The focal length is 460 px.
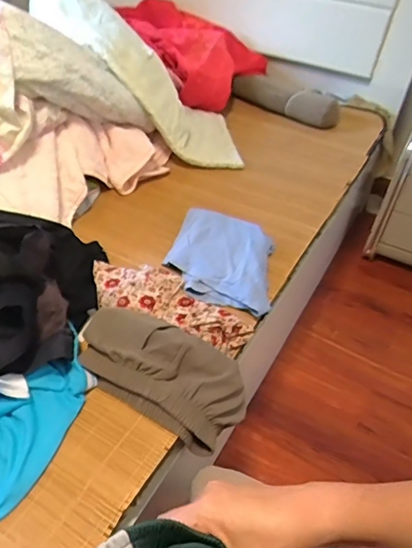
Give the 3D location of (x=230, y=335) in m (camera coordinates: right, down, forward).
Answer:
(0.048, 0.120, 0.887)

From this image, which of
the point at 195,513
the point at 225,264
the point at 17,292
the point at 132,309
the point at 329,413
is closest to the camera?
the point at 195,513

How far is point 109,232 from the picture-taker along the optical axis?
1.101 m

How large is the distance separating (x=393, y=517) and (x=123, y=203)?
3.170 ft

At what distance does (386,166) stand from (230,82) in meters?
0.671

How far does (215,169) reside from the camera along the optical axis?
1.348 metres

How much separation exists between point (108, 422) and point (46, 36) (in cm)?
79.7

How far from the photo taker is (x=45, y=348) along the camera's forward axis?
75.8cm

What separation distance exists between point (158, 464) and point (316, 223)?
29.19 inches

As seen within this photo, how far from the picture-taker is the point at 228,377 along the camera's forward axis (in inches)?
31.38

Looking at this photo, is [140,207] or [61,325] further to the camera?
[140,207]

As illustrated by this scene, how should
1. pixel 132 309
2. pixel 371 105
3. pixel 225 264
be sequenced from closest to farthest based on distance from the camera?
pixel 132 309 → pixel 225 264 → pixel 371 105

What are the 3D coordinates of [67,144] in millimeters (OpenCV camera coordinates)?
(-331, -309, 1096)

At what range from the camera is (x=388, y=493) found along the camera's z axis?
37.9 cm

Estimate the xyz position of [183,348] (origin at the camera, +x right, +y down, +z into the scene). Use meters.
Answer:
(-0.039, 0.129, 0.781)

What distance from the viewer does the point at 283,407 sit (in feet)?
4.126

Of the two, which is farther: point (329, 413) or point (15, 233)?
point (329, 413)

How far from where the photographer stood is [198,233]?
1050 millimetres

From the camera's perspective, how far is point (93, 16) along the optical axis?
1233 millimetres

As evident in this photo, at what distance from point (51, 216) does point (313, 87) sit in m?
1.208

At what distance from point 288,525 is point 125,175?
1023mm

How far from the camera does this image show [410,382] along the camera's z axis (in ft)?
4.533

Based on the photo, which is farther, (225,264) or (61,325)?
(225,264)
